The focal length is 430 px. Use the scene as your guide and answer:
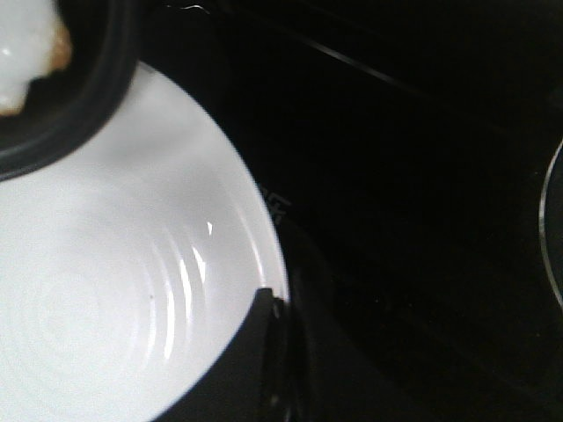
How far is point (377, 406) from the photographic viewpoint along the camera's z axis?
0.208 feet

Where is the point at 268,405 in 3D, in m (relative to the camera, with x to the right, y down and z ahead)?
(-0.002, 0.031, 0.066)

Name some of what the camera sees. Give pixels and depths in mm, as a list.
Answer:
- fried egg (25, 53): 93 mm

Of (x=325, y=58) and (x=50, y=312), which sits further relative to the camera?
(x=325, y=58)

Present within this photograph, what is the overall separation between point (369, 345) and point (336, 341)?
145 mm

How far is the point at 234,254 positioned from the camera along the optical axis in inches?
4.68

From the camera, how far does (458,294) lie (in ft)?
0.711

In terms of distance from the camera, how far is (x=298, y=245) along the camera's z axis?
0.231m

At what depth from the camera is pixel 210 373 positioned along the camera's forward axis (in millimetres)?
75

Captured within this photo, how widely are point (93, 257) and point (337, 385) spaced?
90 mm

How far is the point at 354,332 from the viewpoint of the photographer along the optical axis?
22.0cm

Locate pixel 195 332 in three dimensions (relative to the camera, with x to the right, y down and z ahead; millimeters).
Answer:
(-24, 38, 126)

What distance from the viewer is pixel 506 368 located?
0.677ft

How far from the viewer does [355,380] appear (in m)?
0.071

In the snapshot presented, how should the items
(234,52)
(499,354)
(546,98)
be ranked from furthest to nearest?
(234,52) > (546,98) > (499,354)

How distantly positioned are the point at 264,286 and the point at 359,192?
0.433 ft

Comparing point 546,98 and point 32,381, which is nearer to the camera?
point 32,381

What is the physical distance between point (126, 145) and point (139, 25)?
3.6 cm
